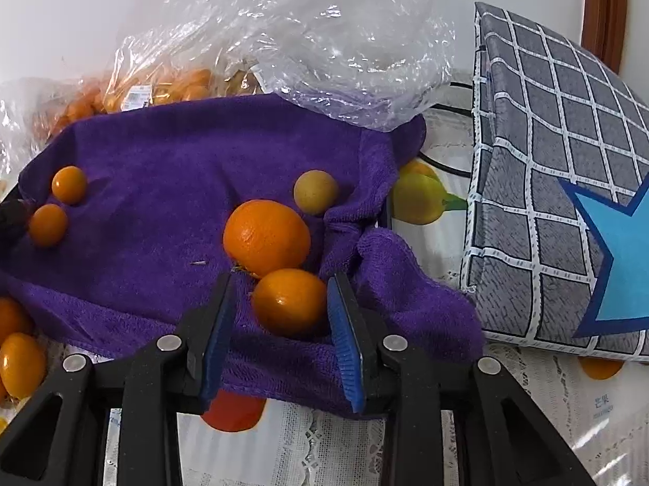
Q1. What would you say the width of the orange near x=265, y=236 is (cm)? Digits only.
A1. 4.2

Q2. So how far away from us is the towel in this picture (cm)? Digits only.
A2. 19.3

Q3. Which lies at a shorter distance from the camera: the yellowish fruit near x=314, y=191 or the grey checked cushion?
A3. grey checked cushion

